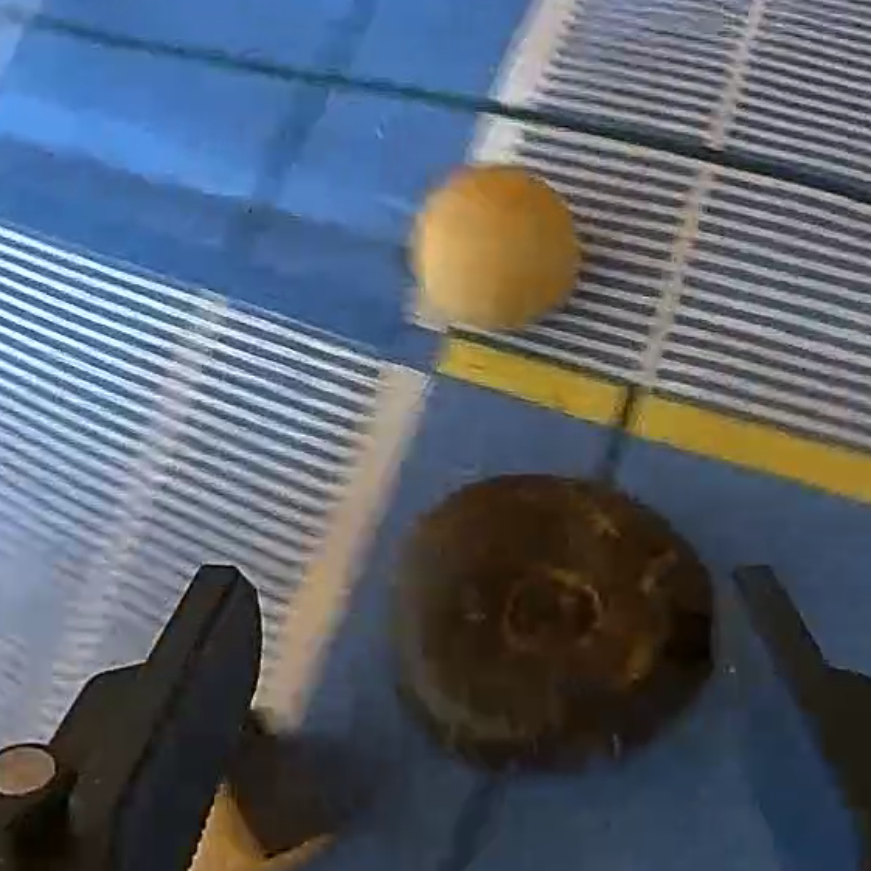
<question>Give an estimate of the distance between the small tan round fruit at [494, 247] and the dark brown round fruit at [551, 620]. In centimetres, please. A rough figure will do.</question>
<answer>6 cm</answer>
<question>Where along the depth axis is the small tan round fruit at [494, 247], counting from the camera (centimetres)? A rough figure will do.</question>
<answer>15 cm</answer>
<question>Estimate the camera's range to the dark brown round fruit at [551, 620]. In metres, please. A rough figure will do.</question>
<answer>0.12 m</answer>
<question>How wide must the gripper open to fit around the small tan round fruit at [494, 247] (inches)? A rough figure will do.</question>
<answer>1 in</answer>
